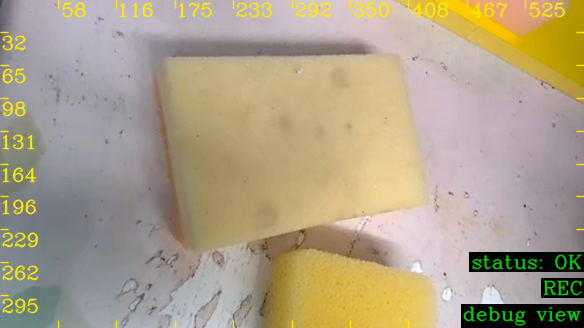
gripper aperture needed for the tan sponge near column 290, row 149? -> about 71 mm
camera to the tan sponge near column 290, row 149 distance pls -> about 187 mm
